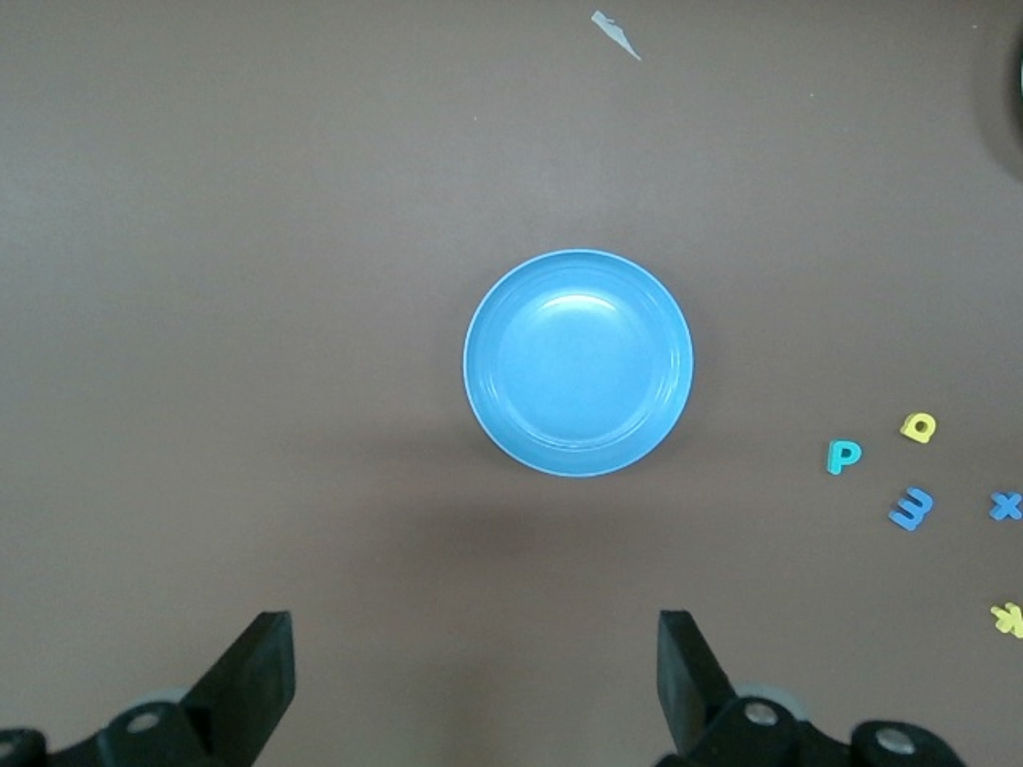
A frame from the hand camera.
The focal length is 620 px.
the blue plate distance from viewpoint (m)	0.554
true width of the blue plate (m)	0.198
